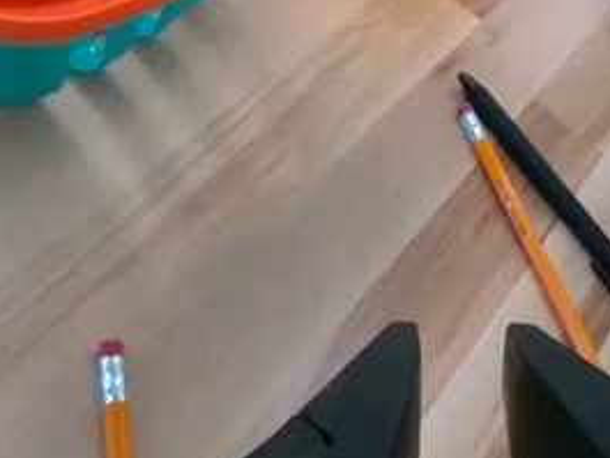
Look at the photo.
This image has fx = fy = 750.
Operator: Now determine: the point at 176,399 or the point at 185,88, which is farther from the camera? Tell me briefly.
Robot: Probably the point at 185,88.
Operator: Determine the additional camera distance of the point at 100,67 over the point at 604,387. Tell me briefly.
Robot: Approximately 0.216 m.
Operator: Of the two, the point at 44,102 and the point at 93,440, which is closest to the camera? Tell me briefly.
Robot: Looks like the point at 93,440.
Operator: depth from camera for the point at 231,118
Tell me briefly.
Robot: About 0.305 m.
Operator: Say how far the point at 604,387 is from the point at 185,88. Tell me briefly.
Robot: roughly 0.251 m
